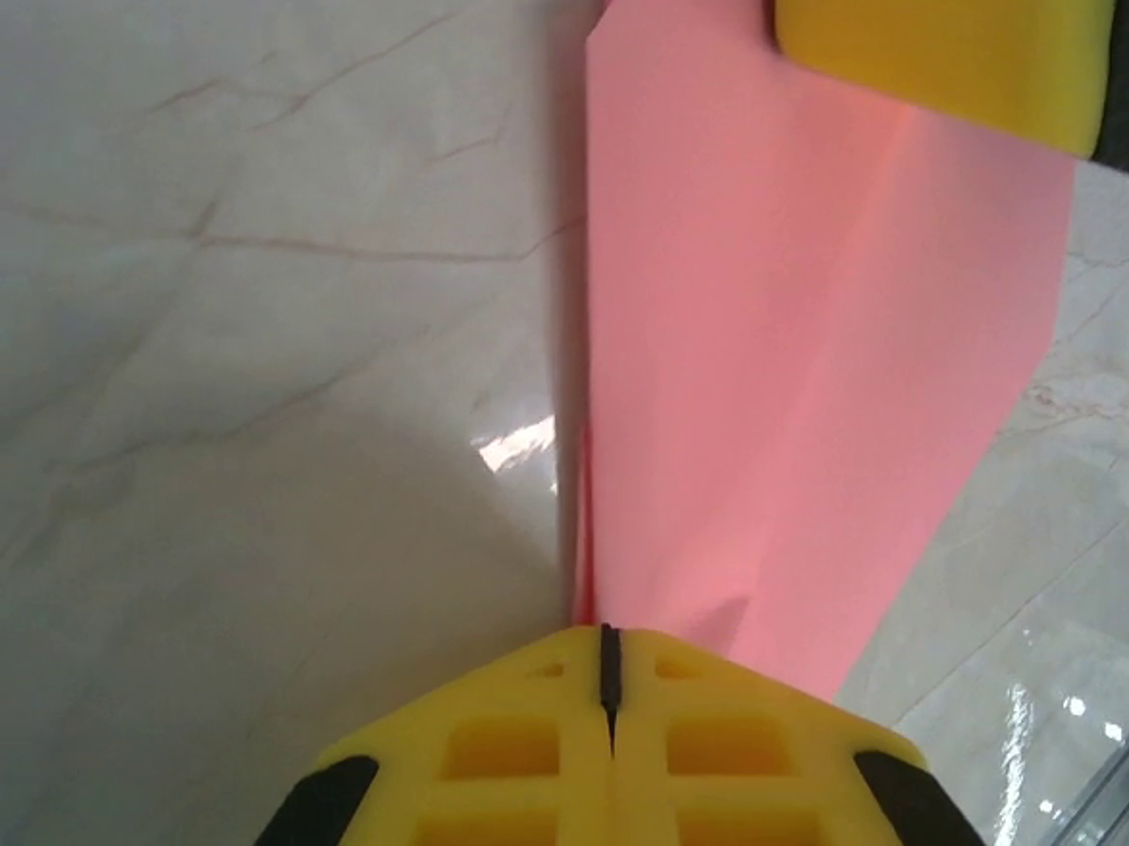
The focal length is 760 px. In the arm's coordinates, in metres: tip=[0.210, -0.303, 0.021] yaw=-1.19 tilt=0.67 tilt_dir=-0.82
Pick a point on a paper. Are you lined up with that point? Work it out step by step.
Paper: pixel (810, 367)
Spot straight below the gripper: (583, 650)
Error right in the image ≈ 0.039 m
Error up in the image ≈ 0.033 m
Image right, in the arm's axes = (cos(yaw), sin(yaw)) = (cos(-1.19), sin(-1.19)) = (0.372, -0.928)
Image up, in the arm's axes = (-sin(yaw), cos(yaw)) = (0.928, 0.372)
Move = error right · image right + error up · image up = 0.039 · (0.372, -0.928) + 0.033 · (0.928, 0.372) = (0.045, -0.024) m
Goal = tip + move = (0.210, -0.303) + (0.045, -0.024) = (0.255, -0.327) m
Length of the move = √(0.045² + (-0.024)²) = 0.051 m
Lined up (within 0.02 m)? 0.051 ≥ 0.02, so no
